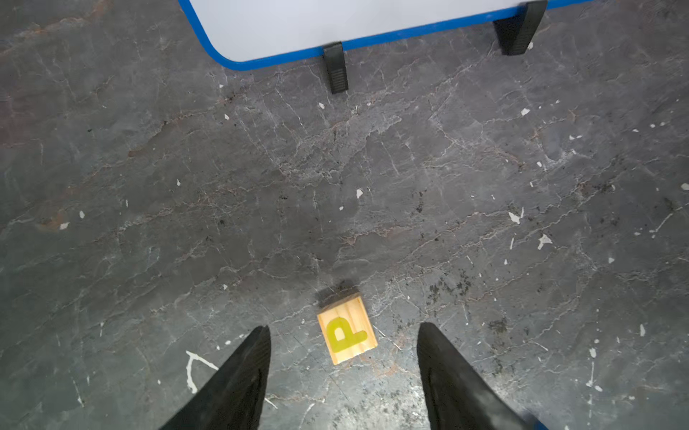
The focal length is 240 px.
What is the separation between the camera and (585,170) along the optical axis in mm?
173

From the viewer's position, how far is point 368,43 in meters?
0.166

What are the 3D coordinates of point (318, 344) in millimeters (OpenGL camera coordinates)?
(-17, -88, -162)

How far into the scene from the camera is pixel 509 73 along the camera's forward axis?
0.600 ft

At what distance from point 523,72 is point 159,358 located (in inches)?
12.73

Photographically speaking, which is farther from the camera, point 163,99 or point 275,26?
point 163,99

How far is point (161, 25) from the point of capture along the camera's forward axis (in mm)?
192

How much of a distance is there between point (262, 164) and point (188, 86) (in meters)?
0.083

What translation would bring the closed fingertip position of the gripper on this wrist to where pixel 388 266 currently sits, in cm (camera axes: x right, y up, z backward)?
(3.1, 1.1, -7.2)

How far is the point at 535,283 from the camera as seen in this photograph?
16.4 cm

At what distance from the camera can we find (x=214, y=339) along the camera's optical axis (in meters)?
0.163

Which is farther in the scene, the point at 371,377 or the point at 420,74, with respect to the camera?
the point at 420,74

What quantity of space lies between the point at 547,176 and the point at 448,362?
16.6 centimetres

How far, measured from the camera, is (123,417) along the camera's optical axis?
0.158m

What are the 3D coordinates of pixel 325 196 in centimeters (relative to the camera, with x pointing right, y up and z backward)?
(-1.3, 0.6, -17.3)

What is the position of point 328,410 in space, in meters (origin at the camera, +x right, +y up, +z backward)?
(-0.010, -0.125, -0.156)

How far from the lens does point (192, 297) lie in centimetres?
16.6

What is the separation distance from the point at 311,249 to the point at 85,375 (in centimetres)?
16.9

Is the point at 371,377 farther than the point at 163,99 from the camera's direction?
No

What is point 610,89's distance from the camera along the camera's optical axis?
180mm

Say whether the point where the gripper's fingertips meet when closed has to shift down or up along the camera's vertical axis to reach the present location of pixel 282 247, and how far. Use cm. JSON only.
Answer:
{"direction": "up", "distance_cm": 2.3}

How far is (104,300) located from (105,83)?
0.153 metres

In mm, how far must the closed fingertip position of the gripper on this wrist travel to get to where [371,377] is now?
86

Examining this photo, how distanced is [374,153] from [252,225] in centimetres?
10.0

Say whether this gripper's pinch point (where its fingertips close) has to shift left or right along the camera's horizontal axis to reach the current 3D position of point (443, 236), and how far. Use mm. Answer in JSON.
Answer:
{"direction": "right", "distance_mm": 70}
